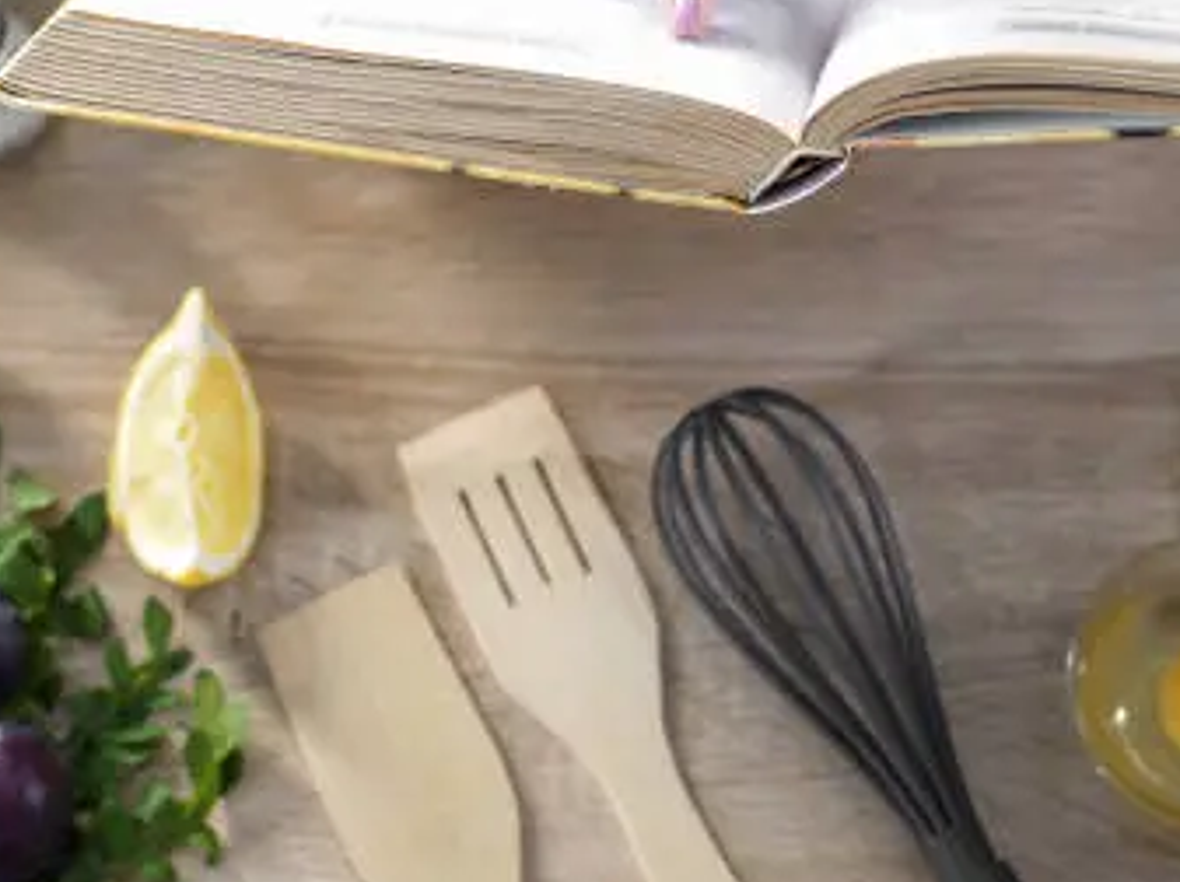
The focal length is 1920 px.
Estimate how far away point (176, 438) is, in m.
0.781
